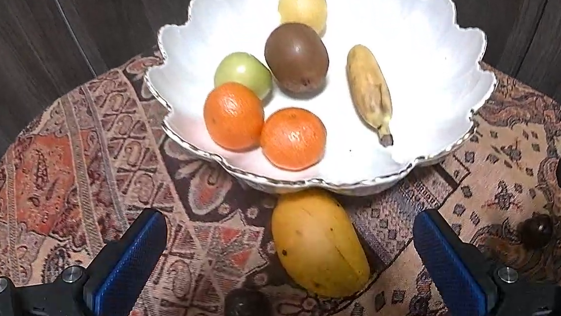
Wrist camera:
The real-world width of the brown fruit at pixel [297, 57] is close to 48 millimetres.
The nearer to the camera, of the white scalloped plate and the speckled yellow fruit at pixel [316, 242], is the speckled yellow fruit.
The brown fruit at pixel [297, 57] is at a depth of 237 millimetres.
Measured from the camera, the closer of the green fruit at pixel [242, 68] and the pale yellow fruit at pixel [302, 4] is the green fruit.
